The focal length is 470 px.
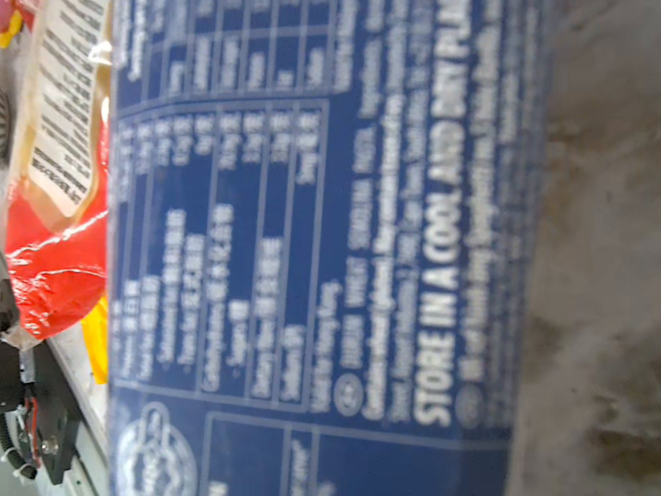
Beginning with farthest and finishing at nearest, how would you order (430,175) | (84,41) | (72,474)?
(72,474)
(84,41)
(430,175)

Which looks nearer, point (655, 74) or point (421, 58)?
point (421, 58)

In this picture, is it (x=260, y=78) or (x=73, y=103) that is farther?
(x=73, y=103)

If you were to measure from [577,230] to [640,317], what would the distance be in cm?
2.1

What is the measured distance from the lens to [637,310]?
10.8 cm

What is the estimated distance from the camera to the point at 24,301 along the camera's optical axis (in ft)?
0.63

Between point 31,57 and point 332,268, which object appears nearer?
point 332,268

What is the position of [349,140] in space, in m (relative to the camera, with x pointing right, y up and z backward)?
(0.002, 0.010, -0.053)

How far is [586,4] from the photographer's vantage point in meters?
0.12

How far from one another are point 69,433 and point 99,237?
0.20 m

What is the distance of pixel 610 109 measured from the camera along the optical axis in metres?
0.11

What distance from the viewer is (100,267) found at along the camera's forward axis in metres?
0.19

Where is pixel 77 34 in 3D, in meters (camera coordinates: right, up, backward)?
(-0.086, 0.067, -0.158)

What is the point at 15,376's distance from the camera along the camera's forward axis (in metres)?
0.34

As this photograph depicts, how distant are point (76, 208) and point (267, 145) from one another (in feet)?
0.53

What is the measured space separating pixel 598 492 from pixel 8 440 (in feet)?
1.58

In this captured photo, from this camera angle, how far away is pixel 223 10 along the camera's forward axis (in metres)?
0.06

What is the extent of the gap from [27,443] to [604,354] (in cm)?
41.8

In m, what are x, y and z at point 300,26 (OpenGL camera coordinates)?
(-0.004, 0.022, -0.055)

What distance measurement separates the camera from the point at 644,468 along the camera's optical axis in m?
0.10

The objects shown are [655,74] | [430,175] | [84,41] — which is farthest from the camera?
[84,41]

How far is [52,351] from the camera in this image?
34.2 cm
